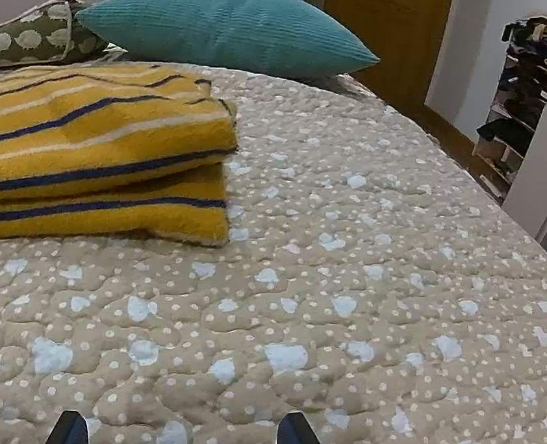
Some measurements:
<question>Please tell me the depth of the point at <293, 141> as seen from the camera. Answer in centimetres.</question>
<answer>About 39.3 cm.</answer>
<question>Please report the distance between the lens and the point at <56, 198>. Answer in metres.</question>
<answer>About 0.199 m.</answer>
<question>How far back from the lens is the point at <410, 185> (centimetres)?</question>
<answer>About 36.0 cm.</answer>
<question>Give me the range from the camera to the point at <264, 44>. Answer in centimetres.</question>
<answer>About 56.4 cm.</answer>
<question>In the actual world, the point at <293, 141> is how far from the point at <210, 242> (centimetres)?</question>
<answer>About 20.4 cm.</answer>
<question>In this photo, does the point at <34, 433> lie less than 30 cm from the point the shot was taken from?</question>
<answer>Yep.</answer>
